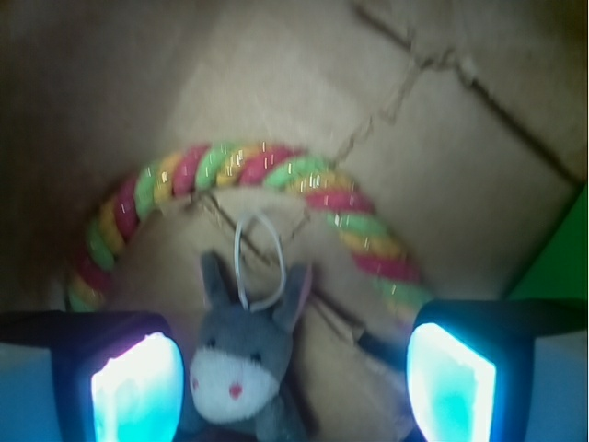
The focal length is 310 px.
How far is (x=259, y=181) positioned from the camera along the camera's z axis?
0.120 metres

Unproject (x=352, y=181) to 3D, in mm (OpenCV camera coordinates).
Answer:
(29, -18, 124)

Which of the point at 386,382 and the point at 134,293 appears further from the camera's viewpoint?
the point at 134,293

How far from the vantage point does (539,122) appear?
4.06 inches

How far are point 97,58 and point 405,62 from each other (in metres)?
0.118

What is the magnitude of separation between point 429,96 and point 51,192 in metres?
0.157

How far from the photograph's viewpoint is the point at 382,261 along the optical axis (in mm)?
110

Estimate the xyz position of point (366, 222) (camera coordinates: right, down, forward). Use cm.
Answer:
(3.1, -0.1, 10.9)

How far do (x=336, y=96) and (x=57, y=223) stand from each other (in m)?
0.129

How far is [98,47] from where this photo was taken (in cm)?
10.9

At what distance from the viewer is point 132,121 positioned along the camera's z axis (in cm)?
12.7

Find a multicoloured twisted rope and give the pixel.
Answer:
(267, 175)

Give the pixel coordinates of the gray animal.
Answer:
[241, 364]

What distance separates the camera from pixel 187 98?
5.05 inches

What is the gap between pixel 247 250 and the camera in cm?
13.2

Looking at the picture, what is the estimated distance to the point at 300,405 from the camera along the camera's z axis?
13.5 cm

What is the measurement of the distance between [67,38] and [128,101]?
3.1cm

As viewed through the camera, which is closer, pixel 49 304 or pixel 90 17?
pixel 90 17

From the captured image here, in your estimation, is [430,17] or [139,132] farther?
[139,132]
